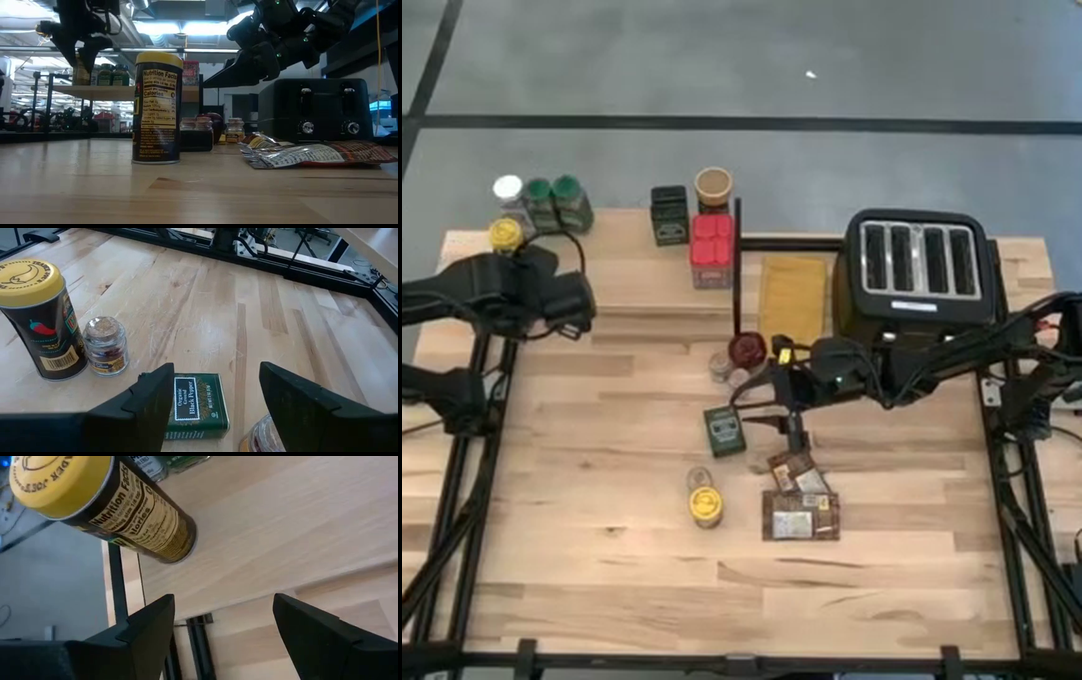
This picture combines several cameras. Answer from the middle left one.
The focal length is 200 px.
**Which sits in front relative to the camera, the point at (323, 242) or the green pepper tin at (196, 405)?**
the green pepper tin at (196, 405)

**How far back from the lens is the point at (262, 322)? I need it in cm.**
33.8 cm

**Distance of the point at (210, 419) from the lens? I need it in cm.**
17.3 cm

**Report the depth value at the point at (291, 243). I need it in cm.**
317.4 cm

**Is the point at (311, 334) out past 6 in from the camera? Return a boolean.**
true

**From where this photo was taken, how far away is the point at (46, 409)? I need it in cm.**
18.5 cm

